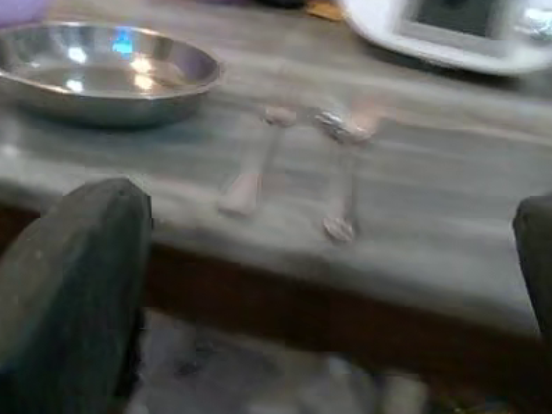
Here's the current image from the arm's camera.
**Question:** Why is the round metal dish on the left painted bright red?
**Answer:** It isn't red; it's shiny silver.

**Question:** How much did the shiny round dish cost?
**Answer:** Can't tell from a photo.

**Question:** What's the range from the camera to the spot at x=523, y=6? Tell me briefly.
**Answer:** The depth of the spot at x=523, y=6 is 61.5 cm.

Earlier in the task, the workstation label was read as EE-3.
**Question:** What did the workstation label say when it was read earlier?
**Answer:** The workstation label was read as EE-3.

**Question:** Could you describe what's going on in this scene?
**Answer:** A blurry view shows a greyish surface with a shiny round metal dish on the left and two slim, spoon-like utensils near the middle. A white object with a dark grey panel sits at the top right, and part of something purple shows at the top left. Dark gripper fingers frame the left and right edges.

**Question:** If I'm looking through this camera, how far away is the steel dish at x=98, y=71? Use a full sentence.
**Answer:** Looking through the camera, the steel dish at x=98, y=71 is about 41.9 cm away.

**Question:** From the camera's point of view, is the spot at x=428, y=157 more than 20 cm away?
**Answer:** Yes

**Question:** What's the spatial distance between the steel dish at x=98, y=71 and the spot at x=395, y=113? Use a full sentence.
**Answer:** Measured in 3D, the distance from the steel dish at x=98, y=71 to the spot at x=395, y=113 is 24.0 cm.

